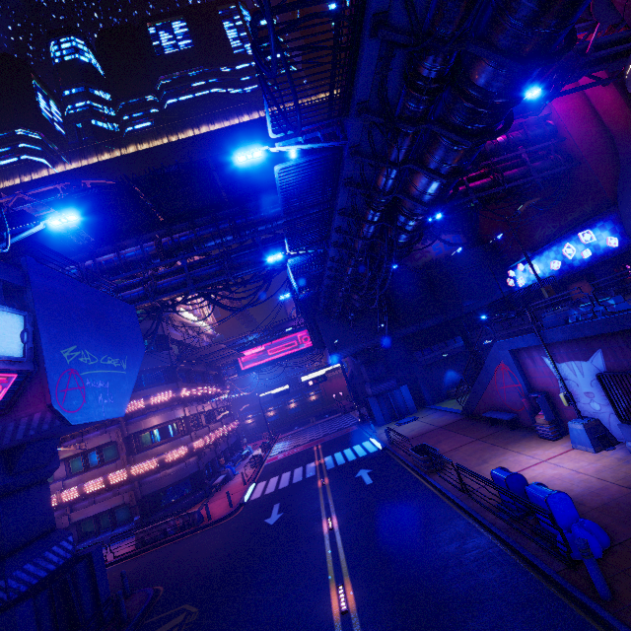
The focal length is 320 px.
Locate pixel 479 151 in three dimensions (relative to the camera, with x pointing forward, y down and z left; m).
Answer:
(9.07, -4.72, -4.72)

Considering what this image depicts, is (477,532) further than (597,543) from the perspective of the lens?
Yes

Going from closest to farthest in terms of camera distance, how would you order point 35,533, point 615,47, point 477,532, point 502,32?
point 502,32 < point 477,532 < point 35,533 < point 615,47

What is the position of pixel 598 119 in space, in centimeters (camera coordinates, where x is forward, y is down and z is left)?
(2314, -1435, -2079)

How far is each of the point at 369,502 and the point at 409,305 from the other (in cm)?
2173

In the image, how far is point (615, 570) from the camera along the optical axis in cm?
683

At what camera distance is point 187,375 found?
3366 centimetres

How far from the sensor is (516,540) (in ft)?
28.8

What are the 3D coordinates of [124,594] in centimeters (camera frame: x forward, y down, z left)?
(1373, 1212, 830)

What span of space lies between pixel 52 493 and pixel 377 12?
1315 inches

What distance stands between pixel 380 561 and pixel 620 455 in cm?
915

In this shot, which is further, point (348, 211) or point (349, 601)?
point (348, 211)

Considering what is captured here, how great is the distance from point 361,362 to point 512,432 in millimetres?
15962

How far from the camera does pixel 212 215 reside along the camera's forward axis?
21.0 m

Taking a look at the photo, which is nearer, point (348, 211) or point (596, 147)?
point (348, 211)

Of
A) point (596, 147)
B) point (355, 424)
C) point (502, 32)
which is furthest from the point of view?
point (355, 424)

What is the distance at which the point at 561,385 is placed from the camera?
13719 millimetres

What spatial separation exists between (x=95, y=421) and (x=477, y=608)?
1322 cm

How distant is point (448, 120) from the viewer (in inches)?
317

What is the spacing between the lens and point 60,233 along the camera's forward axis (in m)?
18.6

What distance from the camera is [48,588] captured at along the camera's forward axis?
10648 millimetres

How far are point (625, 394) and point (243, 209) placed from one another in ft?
69.5

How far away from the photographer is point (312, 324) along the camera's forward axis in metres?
31.8
